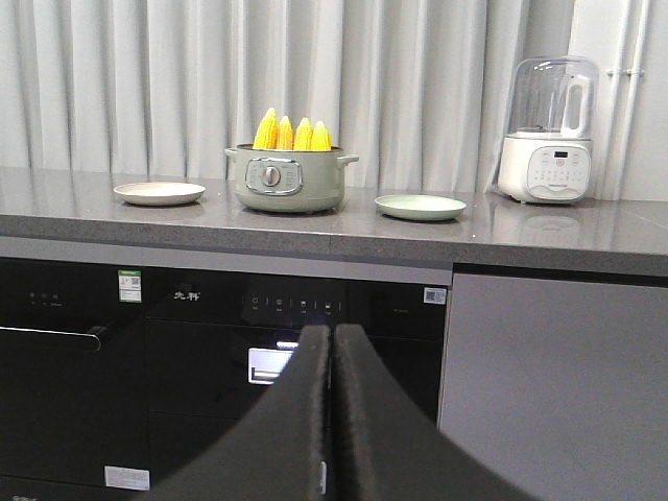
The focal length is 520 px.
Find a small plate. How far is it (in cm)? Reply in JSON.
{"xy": [388, 203], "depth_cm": 118.2}
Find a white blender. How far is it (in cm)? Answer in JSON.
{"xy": [546, 157], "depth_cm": 127.2}
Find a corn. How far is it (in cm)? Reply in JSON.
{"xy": [267, 129], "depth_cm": 116.9}
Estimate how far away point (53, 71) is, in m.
1.584
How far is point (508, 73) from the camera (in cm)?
142.7
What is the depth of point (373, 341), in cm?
99.6
